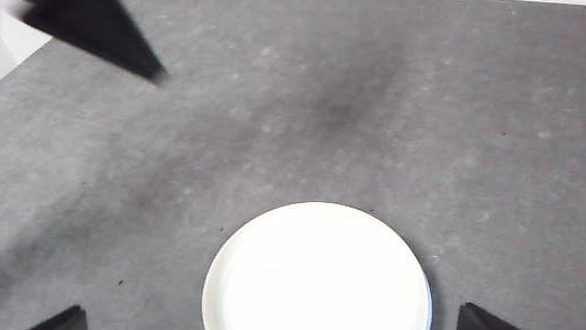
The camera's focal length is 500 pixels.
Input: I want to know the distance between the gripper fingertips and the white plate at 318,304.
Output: About 36.5 cm.
